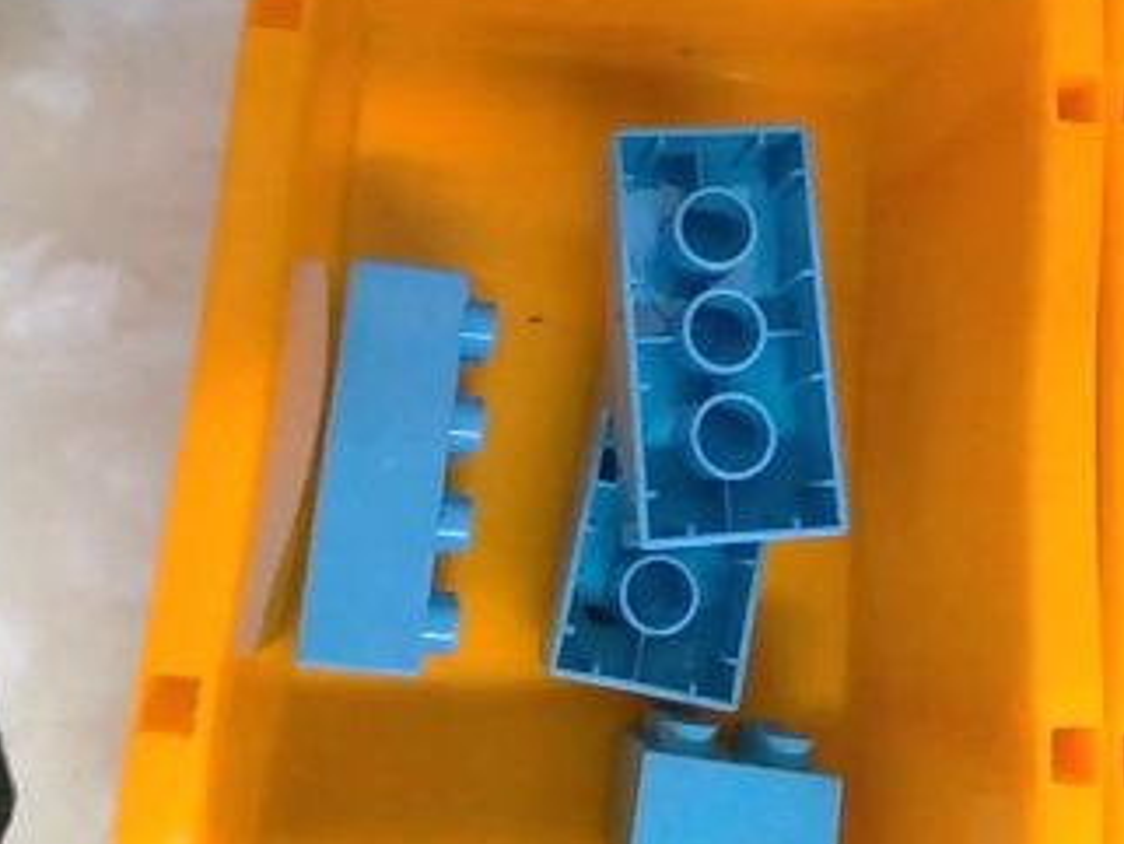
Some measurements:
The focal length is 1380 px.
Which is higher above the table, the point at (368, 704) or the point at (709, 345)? It's the point at (709, 345).
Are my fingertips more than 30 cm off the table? no
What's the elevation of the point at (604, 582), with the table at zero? Its height is 2.1 cm.
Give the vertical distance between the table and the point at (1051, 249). It's 7.8 cm up.
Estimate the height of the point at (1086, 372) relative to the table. It's 7.8 cm up.
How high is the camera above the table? The camera is at 25.5 cm.
